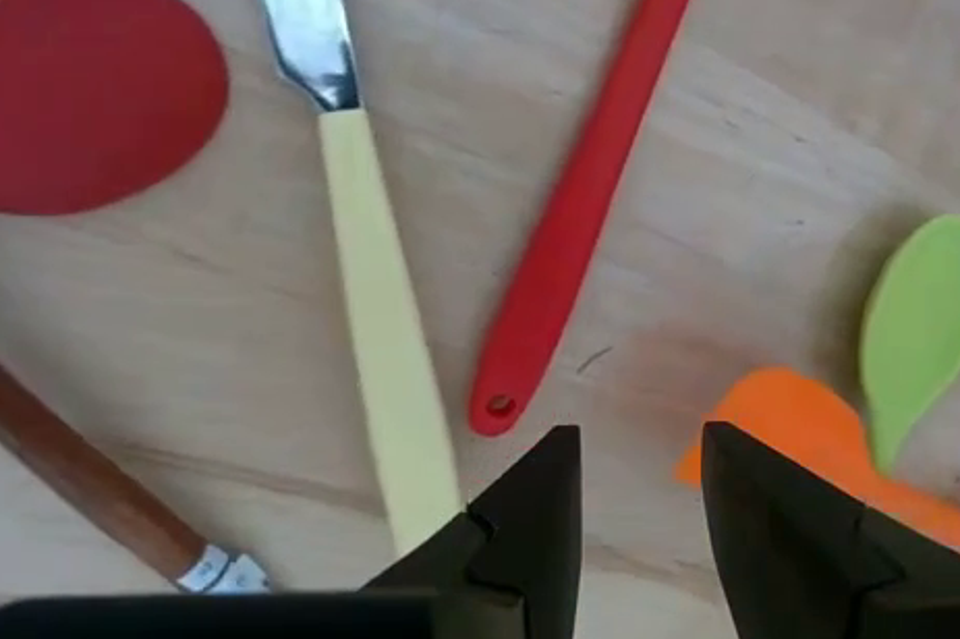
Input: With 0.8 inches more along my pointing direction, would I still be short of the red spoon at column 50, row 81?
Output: yes
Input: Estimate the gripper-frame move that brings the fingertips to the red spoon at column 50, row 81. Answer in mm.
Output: left: 111 millimetres, up: 56 millimetres, forward: 39 millimetres
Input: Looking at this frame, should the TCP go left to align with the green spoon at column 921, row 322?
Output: no
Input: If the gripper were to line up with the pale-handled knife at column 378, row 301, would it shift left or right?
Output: left
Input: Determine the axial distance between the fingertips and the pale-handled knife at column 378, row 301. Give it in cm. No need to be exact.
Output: 5 centimetres
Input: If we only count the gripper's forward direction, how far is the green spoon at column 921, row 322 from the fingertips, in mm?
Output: 95 millimetres
